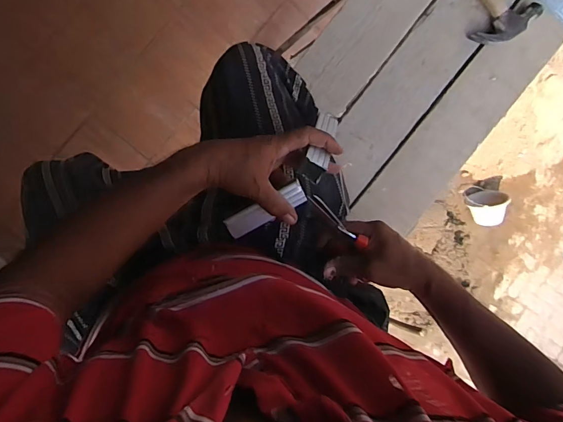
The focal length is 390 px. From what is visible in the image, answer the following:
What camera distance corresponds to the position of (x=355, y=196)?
0.715 meters

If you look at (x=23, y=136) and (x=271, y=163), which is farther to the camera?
(x=23, y=136)

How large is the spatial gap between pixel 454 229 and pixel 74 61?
2402 mm

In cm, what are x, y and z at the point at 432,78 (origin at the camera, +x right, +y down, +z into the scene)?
(26.9, -23.7, 70.9)

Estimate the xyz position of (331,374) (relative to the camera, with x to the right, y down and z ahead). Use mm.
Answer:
(40, 133, 319)

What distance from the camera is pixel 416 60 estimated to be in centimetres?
70.5

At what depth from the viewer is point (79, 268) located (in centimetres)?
41.5

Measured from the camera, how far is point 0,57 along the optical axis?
1.926 metres

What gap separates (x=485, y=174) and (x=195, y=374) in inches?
105.08

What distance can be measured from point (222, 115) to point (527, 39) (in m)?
0.552

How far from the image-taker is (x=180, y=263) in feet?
1.554

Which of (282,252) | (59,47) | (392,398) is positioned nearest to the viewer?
(392,398)

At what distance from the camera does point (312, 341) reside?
13.84 inches

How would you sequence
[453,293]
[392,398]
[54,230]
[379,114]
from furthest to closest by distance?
1. [379,114]
2. [453,293]
3. [54,230]
4. [392,398]

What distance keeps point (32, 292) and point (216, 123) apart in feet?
1.083

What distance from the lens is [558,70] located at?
2.290m

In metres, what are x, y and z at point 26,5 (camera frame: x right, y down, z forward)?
(-1.264, -1.017, 1.875)

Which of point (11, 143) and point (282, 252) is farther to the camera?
point (11, 143)

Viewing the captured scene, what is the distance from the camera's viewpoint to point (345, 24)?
66.8cm

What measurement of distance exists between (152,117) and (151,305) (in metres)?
1.937

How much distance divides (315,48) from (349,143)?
0.173 metres

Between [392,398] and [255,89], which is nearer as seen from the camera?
[392,398]

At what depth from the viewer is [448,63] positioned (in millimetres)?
707
